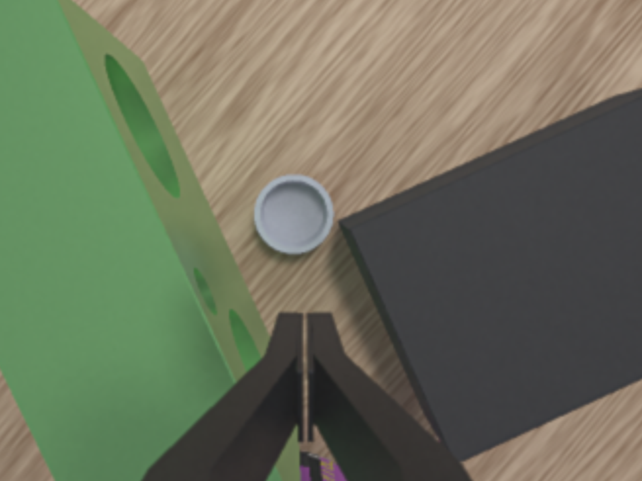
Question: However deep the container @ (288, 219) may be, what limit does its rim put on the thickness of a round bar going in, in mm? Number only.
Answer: 27

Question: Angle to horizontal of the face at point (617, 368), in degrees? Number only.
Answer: 0

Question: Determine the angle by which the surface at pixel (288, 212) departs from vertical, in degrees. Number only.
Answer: 90

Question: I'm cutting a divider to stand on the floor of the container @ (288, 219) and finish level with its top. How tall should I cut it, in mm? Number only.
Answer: 12

